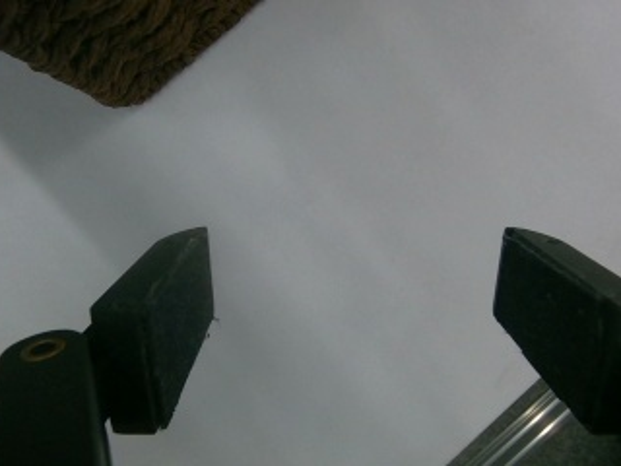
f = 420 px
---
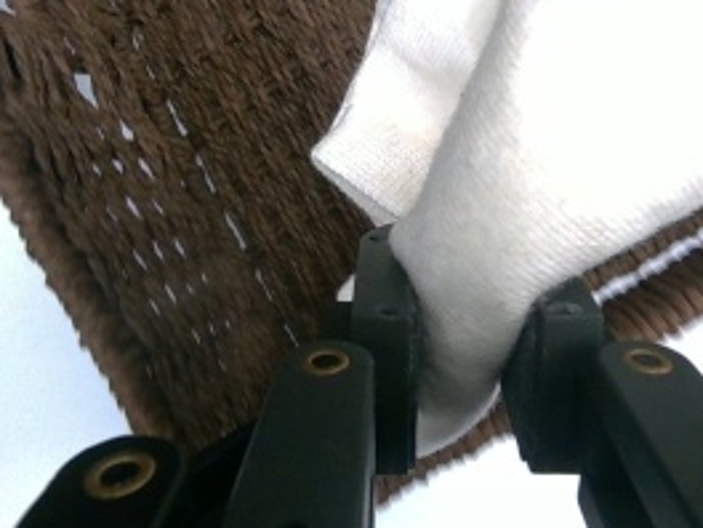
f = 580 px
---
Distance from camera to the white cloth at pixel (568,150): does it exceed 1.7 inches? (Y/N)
Y.

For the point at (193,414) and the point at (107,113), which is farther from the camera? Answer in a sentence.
Of the point at (193,414) and the point at (107,113), the camera is farther from the point at (107,113).

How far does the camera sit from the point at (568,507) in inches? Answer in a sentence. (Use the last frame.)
By my estimate, the point at (568,507) is 10.2 inches from the camera.

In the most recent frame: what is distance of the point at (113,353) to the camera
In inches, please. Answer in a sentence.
By my estimate, the point at (113,353) is 5.3 inches from the camera.

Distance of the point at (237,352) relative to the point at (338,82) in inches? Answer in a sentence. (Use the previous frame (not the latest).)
As the crow flies, the point at (338,82) to the point at (237,352) is 4.7 inches.

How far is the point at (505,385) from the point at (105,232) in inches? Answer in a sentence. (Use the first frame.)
A string stretched from the point at (505,385) to the point at (105,232) would measure 7.3 inches.

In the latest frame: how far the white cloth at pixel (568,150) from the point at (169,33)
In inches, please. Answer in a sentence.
As the crow flies, the white cloth at pixel (568,150) to the point at (169,33) is 8.2 inches.

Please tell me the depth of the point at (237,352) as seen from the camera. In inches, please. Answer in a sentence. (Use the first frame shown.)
The image puts the point at (237,352) at a depth of 7.0 inches.

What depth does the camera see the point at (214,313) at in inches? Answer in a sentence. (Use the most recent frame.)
The point at (214,313) lies at roughly 7.4 inches from the camera.

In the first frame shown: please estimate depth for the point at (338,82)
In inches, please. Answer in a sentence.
The point at (338,82) sits 6.7 inches from the camera.

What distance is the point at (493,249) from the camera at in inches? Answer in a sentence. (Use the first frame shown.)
Looking through the camera, the point at (493,249) is about 7.3 inches away.

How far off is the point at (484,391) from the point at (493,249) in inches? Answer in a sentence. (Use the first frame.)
As the crow flies, the point at (493,249) to the point at (484,391) is 2.6 inches.

